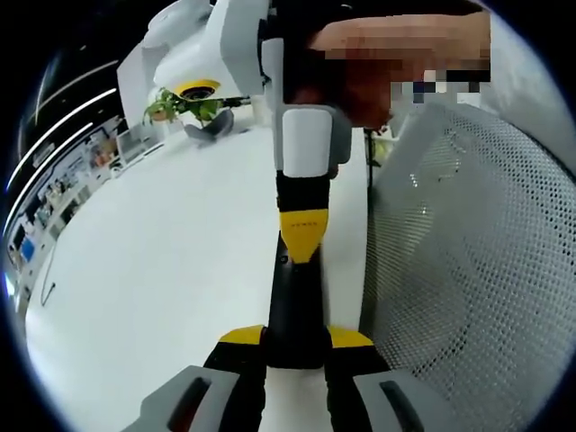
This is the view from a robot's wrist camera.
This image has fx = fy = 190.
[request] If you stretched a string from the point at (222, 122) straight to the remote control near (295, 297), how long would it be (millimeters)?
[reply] 631 mm
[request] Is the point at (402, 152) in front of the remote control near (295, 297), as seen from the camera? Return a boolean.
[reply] false
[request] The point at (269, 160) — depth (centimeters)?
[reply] 33.8 cm
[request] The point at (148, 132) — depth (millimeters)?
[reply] 1826 mm
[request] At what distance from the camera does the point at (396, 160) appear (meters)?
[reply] 0.194 m
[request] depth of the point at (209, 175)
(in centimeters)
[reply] 32.5 cm
